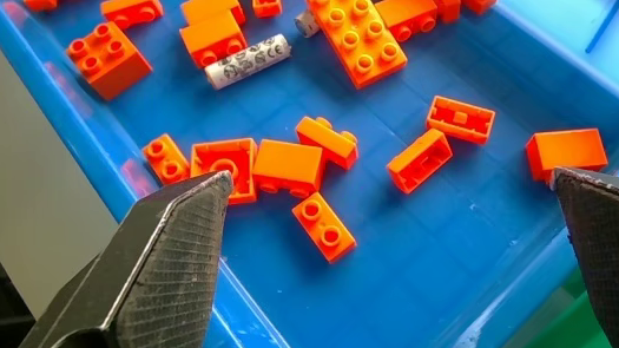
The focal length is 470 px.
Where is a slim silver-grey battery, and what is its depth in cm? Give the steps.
Position in the image: (270, 51)
Opposite edges: (208, 80), (287, 43)
Apparent size = sqrt((287 - 208)**2 + (80 - 43)**2) = 87 px
Real size ~ 4.6 cm
Distance from the camera = focal length * real size / apparent size = 470 * 4.6 / 87 = 24.9 cm
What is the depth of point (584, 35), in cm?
22.4
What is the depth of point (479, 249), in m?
0.202
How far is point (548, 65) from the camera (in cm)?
23.5
